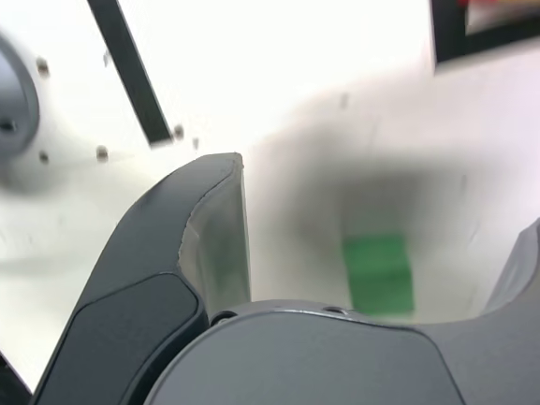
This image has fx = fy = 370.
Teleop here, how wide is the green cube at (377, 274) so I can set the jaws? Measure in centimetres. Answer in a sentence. To fit around the green cube at (377, 274), the fingers should spread 4.1 cm.
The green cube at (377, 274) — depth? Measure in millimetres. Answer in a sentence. The depth of the green cube at (377, 274) is 231 mm.
